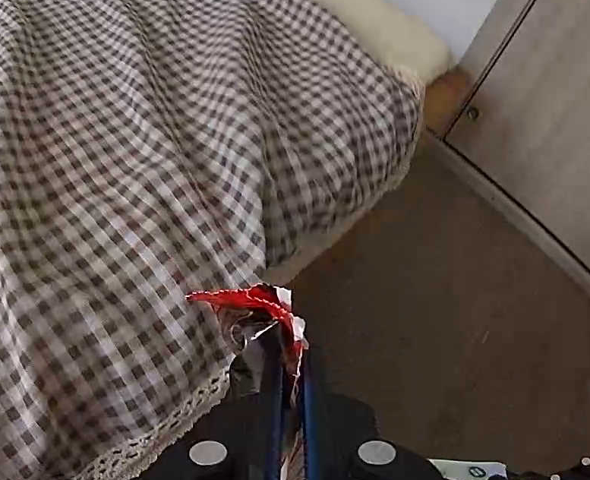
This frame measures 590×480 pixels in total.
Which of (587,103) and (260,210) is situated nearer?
(260,210)

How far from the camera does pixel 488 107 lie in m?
1.042

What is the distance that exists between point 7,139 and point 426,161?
1069 mm

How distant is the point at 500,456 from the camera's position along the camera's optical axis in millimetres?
752

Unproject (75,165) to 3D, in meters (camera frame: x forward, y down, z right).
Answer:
(0.281, -0.049, -0.144)

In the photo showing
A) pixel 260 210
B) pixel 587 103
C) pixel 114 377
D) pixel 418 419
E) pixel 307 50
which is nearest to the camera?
pixel 114 377

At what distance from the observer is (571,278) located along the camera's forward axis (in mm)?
1104

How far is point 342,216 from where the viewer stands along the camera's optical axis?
1.240ft

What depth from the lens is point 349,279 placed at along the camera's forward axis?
88.6 centimetres

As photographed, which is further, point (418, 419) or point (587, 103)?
point (587, 103)

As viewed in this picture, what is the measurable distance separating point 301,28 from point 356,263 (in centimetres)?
54.8

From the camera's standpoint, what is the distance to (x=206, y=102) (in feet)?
1.105

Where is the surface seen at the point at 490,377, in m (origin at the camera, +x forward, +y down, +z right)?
(0.849, 0.273, 0.390)

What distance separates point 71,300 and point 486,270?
38.21 inches

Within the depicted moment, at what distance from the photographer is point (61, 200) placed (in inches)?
10.43

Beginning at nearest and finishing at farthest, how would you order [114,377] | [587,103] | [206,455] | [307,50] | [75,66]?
[206,455]
[114,377]
[75,66]
[307,50]
[587,103]

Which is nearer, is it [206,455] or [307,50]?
[206,455]

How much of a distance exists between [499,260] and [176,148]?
37.41 inches

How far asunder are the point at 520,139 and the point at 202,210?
0.995m

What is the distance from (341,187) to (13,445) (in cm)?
27.8

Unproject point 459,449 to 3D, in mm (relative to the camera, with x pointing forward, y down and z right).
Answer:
(741, 373, 296)

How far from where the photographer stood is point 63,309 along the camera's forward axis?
0.218 m

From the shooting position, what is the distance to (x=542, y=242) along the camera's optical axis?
3.670ft
